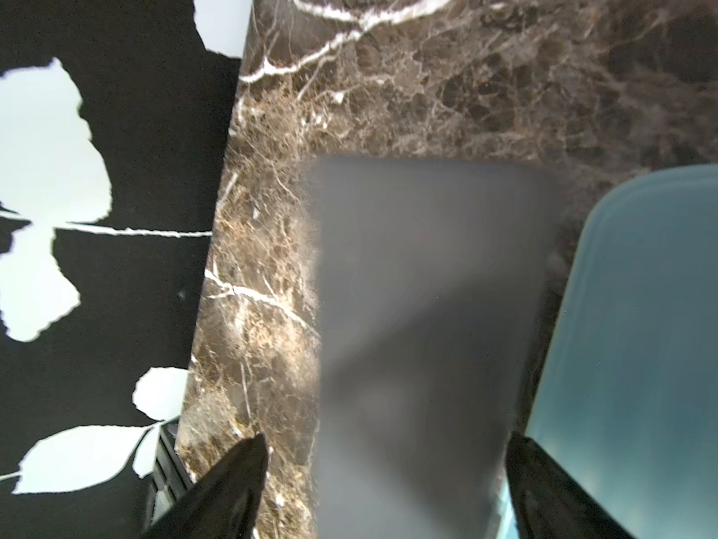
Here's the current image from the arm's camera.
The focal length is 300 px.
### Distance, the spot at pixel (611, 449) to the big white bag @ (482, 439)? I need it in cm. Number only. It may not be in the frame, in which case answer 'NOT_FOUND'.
NOT_FOUND

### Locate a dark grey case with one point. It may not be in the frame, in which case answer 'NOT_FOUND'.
(422, 303)

